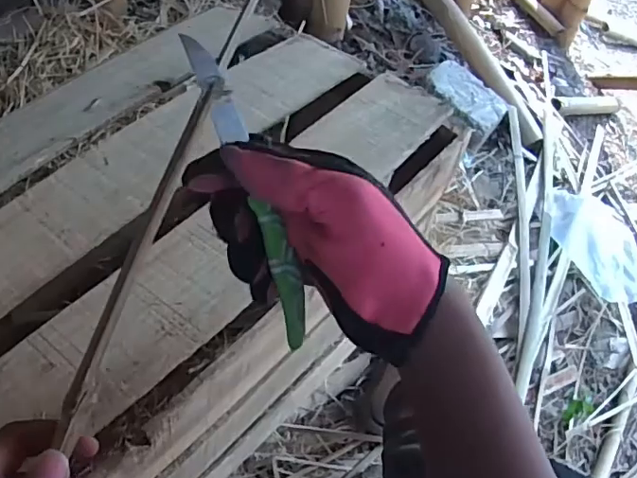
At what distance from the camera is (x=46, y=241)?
16.74 inches

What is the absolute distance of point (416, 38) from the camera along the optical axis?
1.55 m

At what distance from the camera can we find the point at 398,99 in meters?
0.64

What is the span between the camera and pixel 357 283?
30.4cm

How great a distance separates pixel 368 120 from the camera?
599 millimetres

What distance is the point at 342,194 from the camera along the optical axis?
29.1cm

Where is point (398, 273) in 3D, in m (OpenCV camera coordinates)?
(0.041, 0.016, 0.296)

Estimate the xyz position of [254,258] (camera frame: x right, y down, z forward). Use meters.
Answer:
(-0.037, 0.011, 0.332)

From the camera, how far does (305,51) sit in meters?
0.67

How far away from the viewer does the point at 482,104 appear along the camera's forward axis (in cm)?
134.3

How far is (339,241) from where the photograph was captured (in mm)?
298

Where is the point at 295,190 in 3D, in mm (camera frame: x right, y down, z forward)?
(-11, -24, 298)
